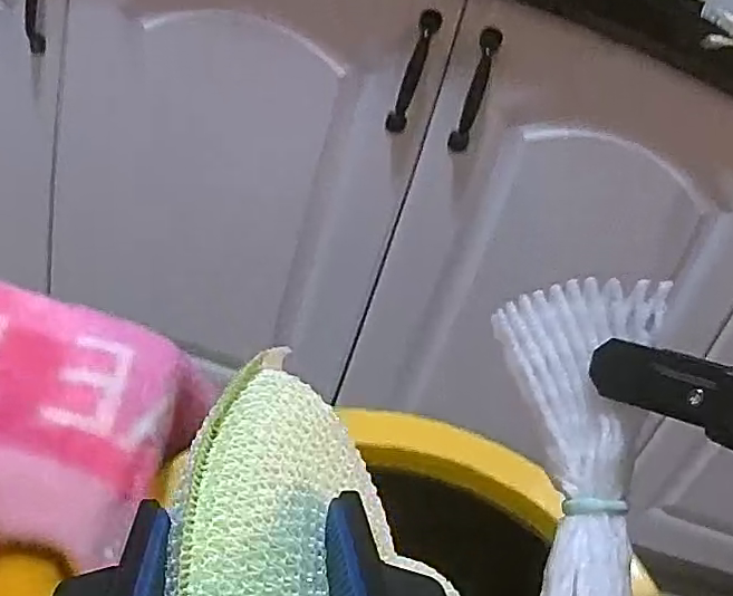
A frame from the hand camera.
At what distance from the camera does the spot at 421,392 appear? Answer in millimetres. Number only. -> 825
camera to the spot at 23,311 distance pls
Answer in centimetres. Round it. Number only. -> 27
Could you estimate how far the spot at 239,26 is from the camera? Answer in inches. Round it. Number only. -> 25
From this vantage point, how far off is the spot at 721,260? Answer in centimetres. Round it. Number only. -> 67
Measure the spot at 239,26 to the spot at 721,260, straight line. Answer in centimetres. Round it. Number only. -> 55
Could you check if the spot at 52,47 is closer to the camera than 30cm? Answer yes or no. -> No.
